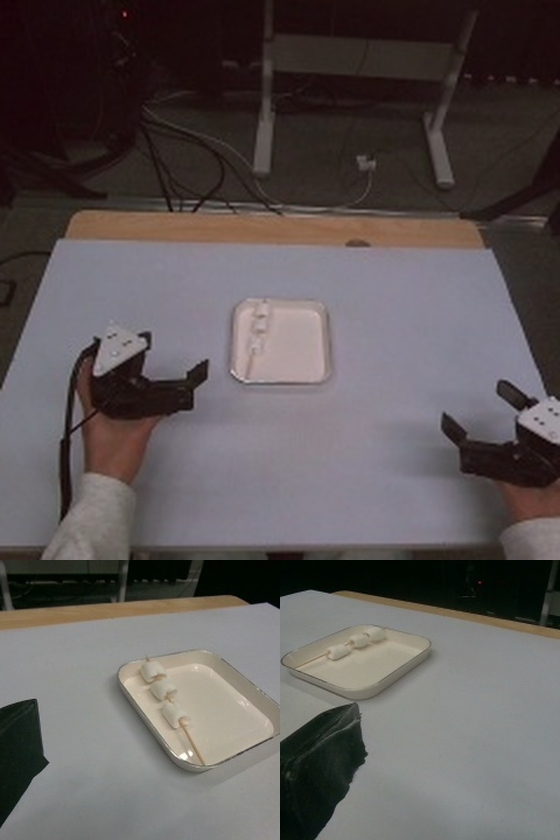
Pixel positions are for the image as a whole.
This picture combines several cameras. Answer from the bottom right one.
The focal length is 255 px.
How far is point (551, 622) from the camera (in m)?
1.720
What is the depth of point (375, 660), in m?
0.343
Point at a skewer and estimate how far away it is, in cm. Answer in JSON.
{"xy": [351, 644], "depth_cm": 37.9}
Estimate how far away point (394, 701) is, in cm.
27.3
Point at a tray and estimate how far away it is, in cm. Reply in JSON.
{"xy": [386, 679], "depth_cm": 28.0}
